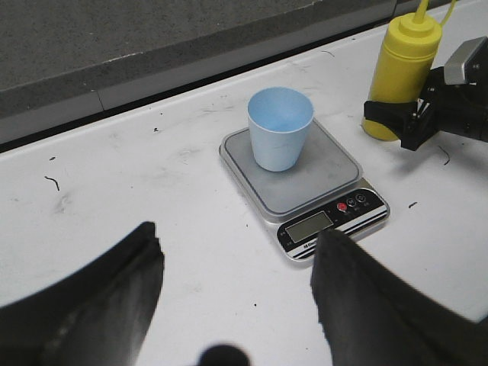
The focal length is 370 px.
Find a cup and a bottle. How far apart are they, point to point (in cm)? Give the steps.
Cup: at (280, 112), depth ≈ 45.2 cm
Bottle: at (414, 33), depth ≈ 41.8 cm
Gap across the image ≈ 16.7 cm
Depth gap = 45.2 - 41.8 = 3.4 cm
Total distance = sqrt(gap across the image^2 + depth gap^2) = sqrt(16.7^2 + 3.4^2) = 17.0 cm
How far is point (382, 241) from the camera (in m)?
0.445
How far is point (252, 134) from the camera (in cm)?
42.5
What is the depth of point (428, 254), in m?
0.434
